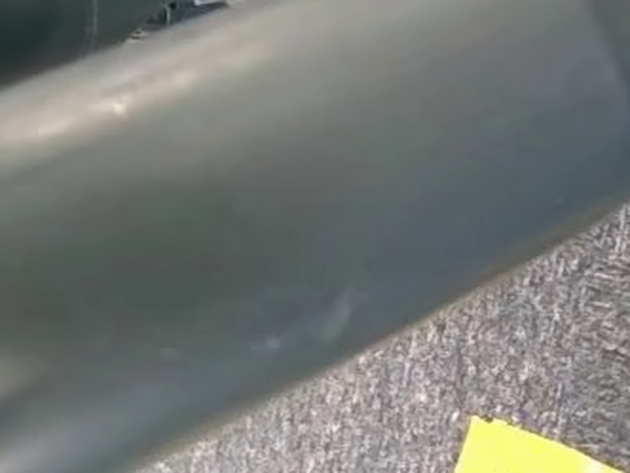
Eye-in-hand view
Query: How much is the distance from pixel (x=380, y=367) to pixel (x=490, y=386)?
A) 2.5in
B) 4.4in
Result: B
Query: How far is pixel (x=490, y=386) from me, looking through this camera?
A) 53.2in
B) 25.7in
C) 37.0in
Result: B
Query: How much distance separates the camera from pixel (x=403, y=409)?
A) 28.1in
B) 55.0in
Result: A
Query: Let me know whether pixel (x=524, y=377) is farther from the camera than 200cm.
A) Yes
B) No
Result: B
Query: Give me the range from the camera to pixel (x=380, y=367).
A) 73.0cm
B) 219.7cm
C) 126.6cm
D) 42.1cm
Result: A
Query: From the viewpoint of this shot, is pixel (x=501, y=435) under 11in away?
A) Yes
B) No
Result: B
